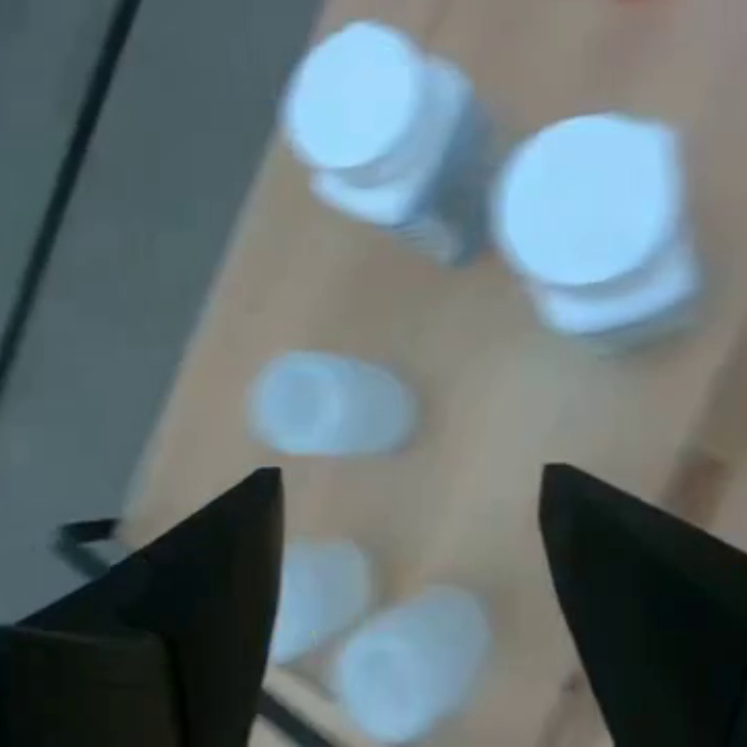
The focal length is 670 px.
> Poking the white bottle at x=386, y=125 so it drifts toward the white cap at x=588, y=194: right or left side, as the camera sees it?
Left
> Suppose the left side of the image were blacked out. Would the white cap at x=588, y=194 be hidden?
No
